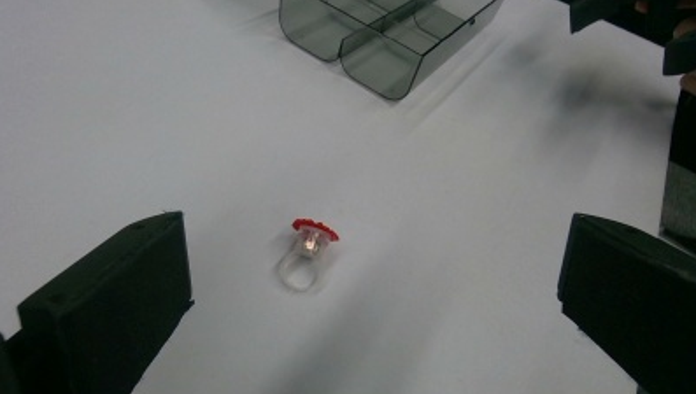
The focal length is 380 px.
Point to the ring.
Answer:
[307,253]

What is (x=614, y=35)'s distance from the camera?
0.453m

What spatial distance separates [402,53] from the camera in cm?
25.7

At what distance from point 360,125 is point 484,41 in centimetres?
19.9

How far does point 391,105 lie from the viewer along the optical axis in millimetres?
289

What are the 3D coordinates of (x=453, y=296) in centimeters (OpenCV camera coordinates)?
(5.6, 5.4, 20.5)

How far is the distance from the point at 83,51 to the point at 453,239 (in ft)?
0.896

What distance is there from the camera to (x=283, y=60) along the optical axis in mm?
294

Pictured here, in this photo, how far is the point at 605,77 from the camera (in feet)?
1.272

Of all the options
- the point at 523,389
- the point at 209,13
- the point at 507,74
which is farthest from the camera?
the point at 507,74

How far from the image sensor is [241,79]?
0.270 meters

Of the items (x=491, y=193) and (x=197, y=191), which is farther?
(x=491, y=193)

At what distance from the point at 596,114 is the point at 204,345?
36.5 centimetres

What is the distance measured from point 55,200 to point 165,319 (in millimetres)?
158

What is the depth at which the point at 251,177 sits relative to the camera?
222 millimetres

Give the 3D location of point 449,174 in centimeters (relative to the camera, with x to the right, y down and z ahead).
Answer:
(6.9, -1.5, 25.9)

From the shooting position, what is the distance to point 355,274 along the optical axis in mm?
200

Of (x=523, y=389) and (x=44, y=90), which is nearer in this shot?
(x=523, y=389)
